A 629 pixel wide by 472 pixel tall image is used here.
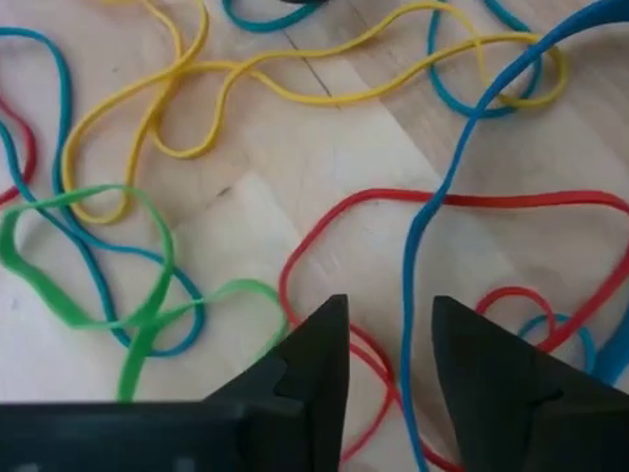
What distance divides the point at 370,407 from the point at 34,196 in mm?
139

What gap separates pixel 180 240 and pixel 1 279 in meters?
0.069

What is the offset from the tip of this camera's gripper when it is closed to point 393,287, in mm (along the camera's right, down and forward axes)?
(4, -5, 18)

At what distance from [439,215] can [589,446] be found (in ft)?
0.287

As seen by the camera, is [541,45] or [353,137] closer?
[541,45]

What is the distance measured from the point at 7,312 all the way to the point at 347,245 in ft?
0.404

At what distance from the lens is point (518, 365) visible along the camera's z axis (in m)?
0.066

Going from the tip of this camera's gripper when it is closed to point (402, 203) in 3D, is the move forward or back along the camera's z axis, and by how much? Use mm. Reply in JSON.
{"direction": "forward", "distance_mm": 21}

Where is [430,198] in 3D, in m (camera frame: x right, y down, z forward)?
(0.035, -0.011, 0.124)

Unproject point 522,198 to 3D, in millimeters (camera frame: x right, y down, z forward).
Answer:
(58, -11, 114)

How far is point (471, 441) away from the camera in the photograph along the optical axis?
0.254ft

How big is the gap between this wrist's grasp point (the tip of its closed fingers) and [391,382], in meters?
0.026

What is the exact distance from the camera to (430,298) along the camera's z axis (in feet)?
0.404

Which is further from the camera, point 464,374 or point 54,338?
point 54,338

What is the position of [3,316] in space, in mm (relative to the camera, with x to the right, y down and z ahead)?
(-109, 28, 158)

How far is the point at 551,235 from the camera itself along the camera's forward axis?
11.7 centimetres

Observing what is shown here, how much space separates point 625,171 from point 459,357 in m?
0.081

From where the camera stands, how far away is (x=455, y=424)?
0.281 feet

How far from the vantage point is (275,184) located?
0.140 m

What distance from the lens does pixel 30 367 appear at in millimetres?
153

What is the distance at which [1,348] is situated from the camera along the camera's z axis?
6.15 inches

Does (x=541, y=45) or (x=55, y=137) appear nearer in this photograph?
(x=541, y=45)

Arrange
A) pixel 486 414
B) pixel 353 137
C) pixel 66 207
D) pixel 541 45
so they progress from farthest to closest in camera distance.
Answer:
pixel 66 207
pixel 353 137
pixel 541 45
pixel 486 414

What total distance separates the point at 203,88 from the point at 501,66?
0.099 m

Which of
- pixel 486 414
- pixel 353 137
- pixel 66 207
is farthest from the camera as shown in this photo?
pixel 66 207

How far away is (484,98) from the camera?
0.115 m

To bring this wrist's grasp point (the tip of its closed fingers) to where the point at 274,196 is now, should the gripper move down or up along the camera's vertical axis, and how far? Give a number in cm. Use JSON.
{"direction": "up", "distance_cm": 3.3}
